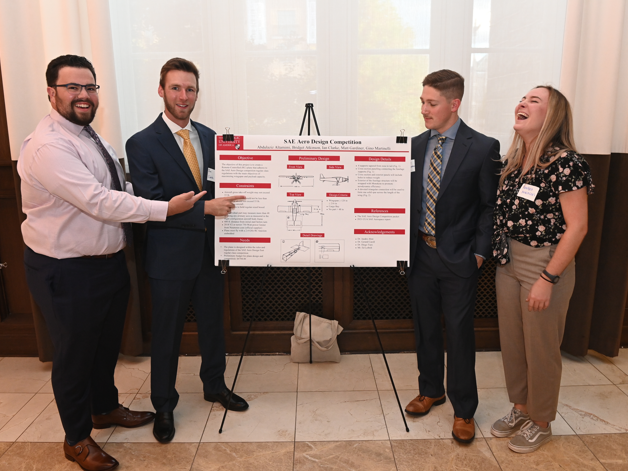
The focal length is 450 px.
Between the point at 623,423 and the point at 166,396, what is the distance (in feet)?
7.86

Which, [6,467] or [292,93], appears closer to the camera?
[6,467]

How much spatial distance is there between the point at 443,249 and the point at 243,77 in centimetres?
164

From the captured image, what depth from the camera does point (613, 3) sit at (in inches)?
98.4

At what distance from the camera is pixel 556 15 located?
276cm

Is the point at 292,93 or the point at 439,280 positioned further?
the point at 292,93

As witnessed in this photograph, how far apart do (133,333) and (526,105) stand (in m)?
2.67

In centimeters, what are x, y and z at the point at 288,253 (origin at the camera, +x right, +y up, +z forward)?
(-13, -9, 229)

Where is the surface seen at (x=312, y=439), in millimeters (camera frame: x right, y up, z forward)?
(-7, -1027, 2266)

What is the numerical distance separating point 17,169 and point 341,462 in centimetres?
222

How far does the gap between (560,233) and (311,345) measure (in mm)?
1688

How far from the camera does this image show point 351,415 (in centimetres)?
246

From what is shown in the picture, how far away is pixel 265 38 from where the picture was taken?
9.20 feet

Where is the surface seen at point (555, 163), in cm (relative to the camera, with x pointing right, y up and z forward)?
(103, 31, 190)

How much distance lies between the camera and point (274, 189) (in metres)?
2.25

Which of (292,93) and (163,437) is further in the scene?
(292,93)

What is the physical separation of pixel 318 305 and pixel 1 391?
204 cm

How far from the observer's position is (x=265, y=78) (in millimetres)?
2839

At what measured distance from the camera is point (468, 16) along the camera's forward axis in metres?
2.77

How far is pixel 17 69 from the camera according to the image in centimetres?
263

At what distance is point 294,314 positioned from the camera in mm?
3224
